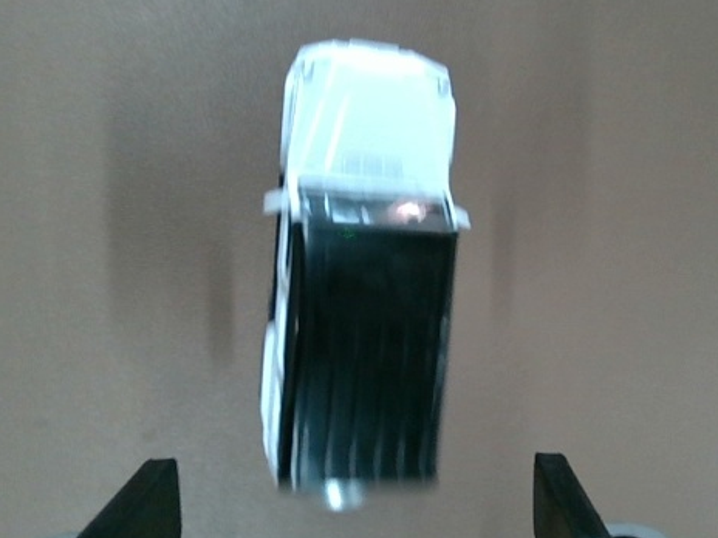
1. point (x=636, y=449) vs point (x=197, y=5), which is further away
point (x=636, y=449)
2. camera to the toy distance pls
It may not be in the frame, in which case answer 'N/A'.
approx. 0.137 metres
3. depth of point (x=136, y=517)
approx. 0.132 metres
